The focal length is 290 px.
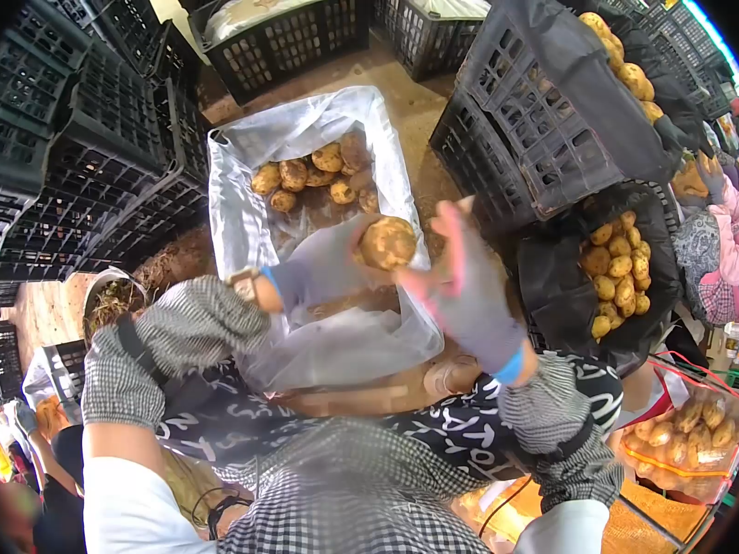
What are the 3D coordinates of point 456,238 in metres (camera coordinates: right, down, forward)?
(0.085, -0.038, 0.268)

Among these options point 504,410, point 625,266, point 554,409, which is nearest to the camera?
point 554,409

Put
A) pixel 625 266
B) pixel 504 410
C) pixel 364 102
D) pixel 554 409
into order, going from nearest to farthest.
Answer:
pixel 554 409 → pixel 504 410 → pixel 364 102 → pixel 625 266

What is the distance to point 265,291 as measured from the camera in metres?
0.271

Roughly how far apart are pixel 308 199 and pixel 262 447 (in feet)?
1.976

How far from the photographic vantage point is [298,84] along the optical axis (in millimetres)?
790

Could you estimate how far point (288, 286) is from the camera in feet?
0.917

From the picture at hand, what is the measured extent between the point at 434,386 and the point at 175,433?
583 millimetres

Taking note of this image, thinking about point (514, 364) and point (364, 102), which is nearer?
point (514, 364)

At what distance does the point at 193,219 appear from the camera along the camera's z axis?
0.752 metres

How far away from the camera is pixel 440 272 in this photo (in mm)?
256

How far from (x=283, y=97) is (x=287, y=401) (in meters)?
0.968

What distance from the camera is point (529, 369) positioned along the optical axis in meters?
0.235

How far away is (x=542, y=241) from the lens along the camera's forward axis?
1.700 ft

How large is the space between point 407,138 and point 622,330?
1041mm

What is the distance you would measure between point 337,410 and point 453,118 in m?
0.798

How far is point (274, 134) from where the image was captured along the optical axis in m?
0.511

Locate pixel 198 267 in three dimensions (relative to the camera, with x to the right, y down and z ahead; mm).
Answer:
(-525, -30, 764)

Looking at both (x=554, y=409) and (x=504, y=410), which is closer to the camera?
(x=554, y=409)

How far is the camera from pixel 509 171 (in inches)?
19.66

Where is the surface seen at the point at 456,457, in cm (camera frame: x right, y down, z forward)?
(13.8, 28.0, 36.5)

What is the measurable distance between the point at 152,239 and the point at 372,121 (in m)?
0.698

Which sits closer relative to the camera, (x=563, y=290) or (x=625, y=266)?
(x=563, y=290)
